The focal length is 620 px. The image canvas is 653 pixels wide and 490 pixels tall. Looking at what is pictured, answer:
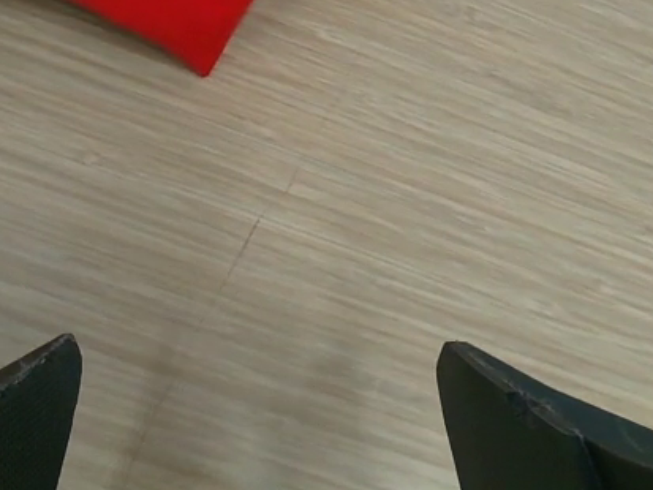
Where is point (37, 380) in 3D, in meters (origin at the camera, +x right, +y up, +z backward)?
(-0.059, -0.027, -0.120)

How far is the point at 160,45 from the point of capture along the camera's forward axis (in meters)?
0.226

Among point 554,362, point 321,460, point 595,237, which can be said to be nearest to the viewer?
point 321,460

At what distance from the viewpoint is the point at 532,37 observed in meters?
0.277

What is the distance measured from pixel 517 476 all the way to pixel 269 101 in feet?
0.560

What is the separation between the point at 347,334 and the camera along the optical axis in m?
0.217

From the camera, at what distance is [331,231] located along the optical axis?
0.228 meters

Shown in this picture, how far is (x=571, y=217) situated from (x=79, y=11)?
20.7cm

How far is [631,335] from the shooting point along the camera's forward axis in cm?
24.1

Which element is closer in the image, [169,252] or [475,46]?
[169,252]

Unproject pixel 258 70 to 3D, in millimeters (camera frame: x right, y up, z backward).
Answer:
(-27, 67, -243)

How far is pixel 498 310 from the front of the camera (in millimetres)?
233

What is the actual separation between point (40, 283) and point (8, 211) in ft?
0.093

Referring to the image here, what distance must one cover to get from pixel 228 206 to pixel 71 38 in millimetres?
88

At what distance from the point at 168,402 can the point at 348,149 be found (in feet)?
0.376

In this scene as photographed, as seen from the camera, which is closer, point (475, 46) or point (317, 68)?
point (317, 68)

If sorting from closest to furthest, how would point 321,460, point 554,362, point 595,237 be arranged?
point 321,460
point 554,362
point 595,237

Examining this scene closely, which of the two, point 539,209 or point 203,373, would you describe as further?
point 539,209

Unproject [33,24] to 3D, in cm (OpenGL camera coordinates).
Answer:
(-11.0, 8.3, -22.9)

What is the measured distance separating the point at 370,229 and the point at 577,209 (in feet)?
0.284

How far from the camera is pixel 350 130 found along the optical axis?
0.799 ft

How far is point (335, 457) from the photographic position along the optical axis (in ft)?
0.665

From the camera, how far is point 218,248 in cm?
21.7
